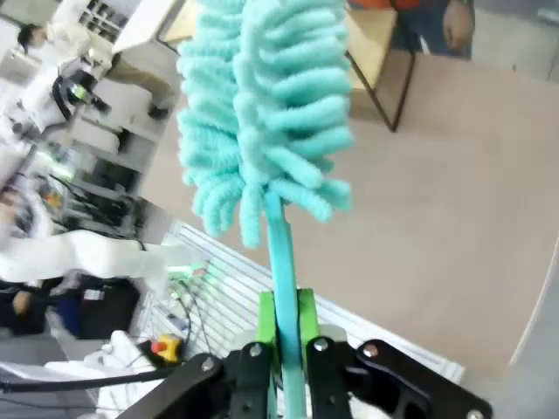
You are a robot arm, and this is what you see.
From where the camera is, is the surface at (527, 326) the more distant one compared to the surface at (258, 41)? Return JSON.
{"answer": true}
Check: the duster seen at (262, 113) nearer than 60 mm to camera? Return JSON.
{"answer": false}
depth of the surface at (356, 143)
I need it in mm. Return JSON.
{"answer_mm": 659}
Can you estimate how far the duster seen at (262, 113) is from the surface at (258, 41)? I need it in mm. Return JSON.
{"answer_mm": 28}
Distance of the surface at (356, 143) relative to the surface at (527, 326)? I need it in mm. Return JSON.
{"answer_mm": 496}
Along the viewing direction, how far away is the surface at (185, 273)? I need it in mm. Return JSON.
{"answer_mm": 994}
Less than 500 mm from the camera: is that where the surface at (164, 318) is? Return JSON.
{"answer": false}
